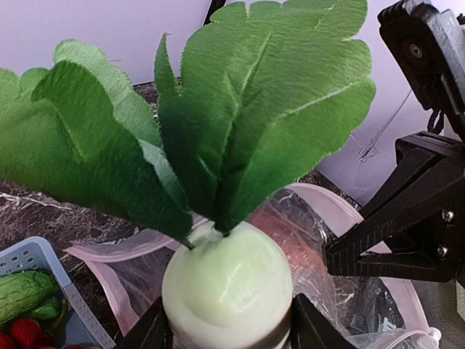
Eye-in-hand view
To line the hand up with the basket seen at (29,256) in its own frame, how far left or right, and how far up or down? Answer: Left 20.7 centimeters, down 6.8 centimeters.
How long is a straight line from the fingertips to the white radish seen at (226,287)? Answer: 3.5 centimeters.
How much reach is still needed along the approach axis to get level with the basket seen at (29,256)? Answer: 7.8 centimeters.
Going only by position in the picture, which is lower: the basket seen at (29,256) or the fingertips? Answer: The fingertips.
